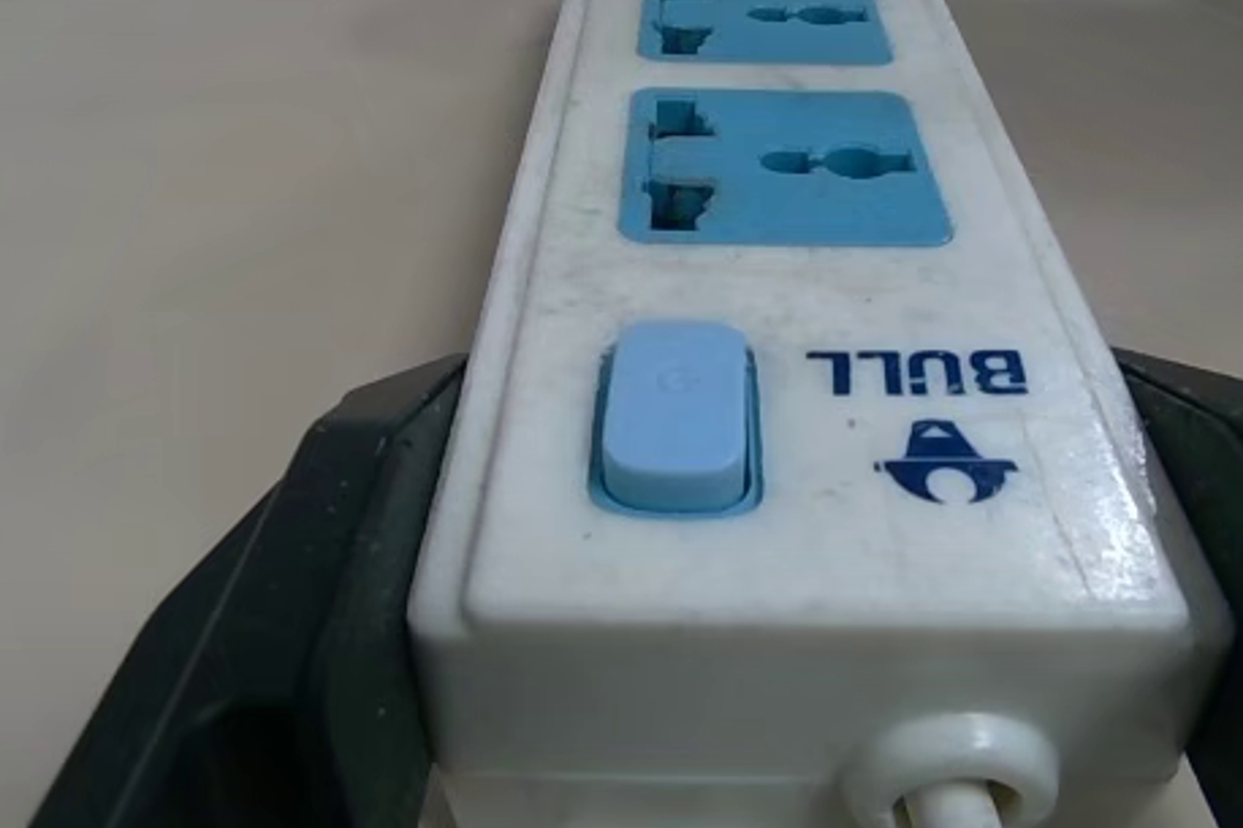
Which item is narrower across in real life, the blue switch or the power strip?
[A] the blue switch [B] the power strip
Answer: A
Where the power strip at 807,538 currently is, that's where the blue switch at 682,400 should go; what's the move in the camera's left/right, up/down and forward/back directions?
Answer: right 0.9 cm, down 0.9 cm, back 0.6 cm
